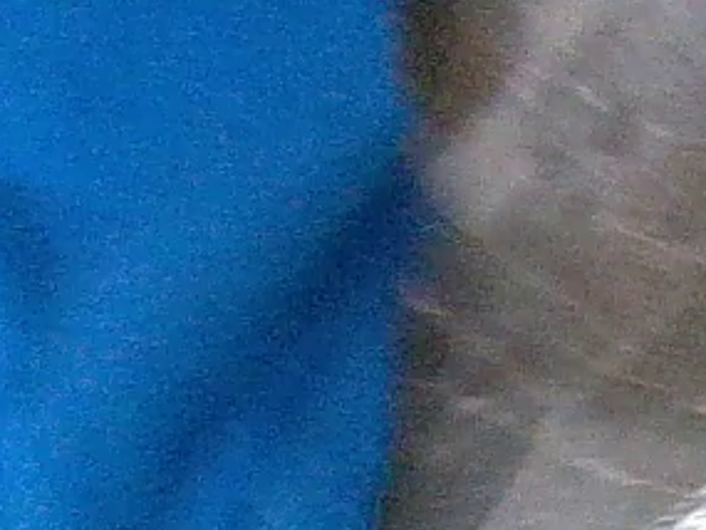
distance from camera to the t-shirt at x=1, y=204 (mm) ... 139
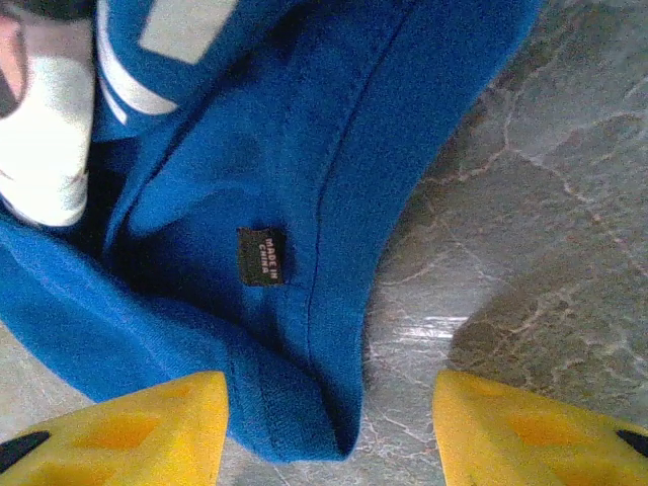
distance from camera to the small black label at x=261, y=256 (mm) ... 96
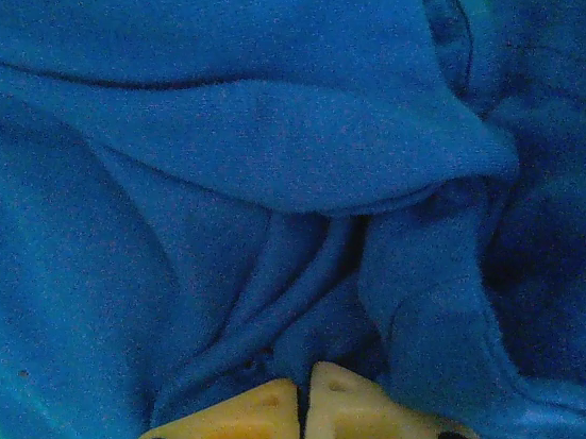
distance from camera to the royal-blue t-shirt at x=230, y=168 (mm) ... 82
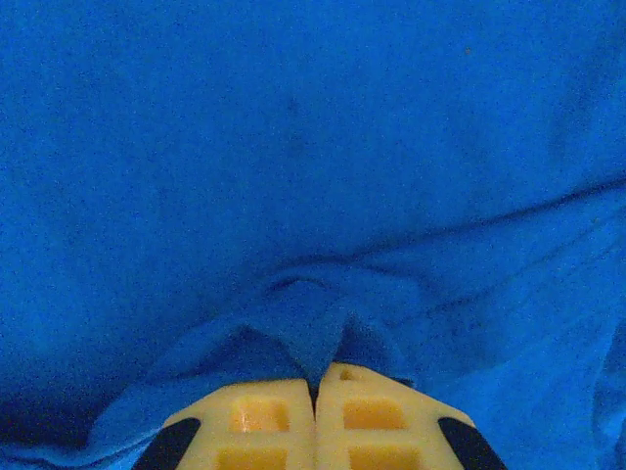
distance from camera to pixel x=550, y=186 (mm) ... 110
